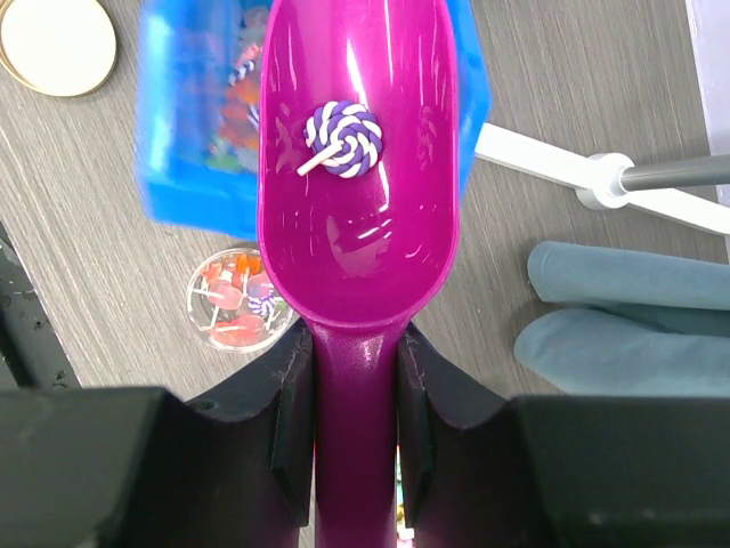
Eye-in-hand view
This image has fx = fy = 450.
> Which one's further back, point [630, 380] or point [484, 233]? Tell me briefly.
Between point [484, 233] and point [630, 380], the one that lies farther from the camera is point [484, 233].
> Can you measure point [415, 518] to point [630, 380]? In metres, please. Tell me briefly.
Measured point to point, point [415, 518] and point [630, 380] are 0.269 meters apart.
> How far from the camera would you say point [522, 285] is? In metres, please. Tell me briefly.
Seen from the camera, point [522, 285] lies at a depth of 0.473 meters.
